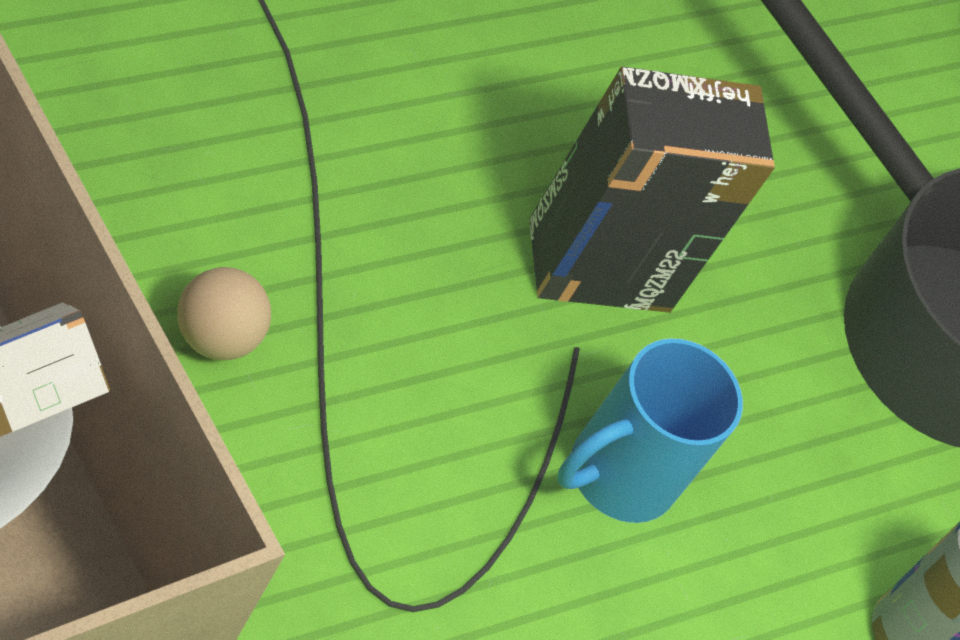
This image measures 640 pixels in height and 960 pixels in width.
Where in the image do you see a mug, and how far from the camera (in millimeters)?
(643,454), 1523 millimeters

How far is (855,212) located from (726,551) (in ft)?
1.02

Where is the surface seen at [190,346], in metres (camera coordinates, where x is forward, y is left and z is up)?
(1.550, 0.177, -0.016)

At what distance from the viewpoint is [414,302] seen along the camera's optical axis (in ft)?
5.32

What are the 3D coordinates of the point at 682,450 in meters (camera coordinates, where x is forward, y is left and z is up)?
(1.510, -0.121, -0.078)

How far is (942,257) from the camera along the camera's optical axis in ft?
5.85

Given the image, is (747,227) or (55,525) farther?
(747,227)

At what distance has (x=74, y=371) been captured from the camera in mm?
1327

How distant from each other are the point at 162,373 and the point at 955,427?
59.2 centimetres

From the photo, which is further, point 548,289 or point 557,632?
point 548,289

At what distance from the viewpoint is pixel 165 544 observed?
1411 mm

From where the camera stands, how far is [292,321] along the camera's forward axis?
62.36 inches

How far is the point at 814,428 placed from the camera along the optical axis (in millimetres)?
1671

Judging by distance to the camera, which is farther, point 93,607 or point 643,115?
point 643,115

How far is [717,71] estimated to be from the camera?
5.946 feet

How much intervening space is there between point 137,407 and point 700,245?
1.346 ft

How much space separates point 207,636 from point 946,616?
46.3 centimetres

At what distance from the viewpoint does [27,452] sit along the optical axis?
1.35 metres
